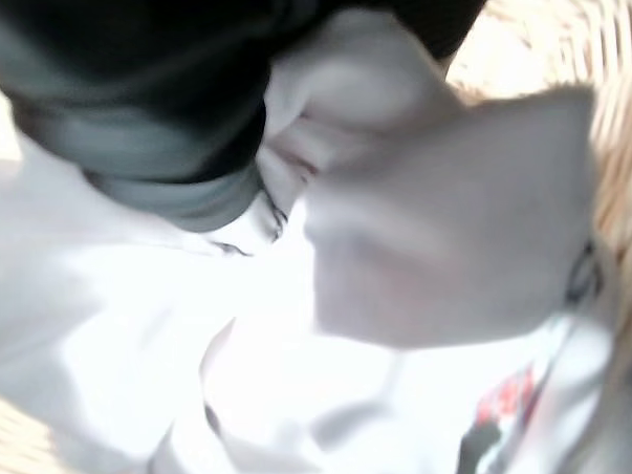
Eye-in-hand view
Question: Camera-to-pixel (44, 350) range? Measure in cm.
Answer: Pixel (44, 350) has a depth from the camera of 11.3 cm.

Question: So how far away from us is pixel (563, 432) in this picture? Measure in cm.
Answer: From where the picture was taken, pixel (563, 432) is about 11.7 cm away.

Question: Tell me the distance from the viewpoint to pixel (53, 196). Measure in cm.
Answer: Pixel (53, 196) has a depth from the camera of 10.3 cm.

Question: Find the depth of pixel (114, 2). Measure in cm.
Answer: The camera is separated from pixel (114, 2) by 6.3 cm.

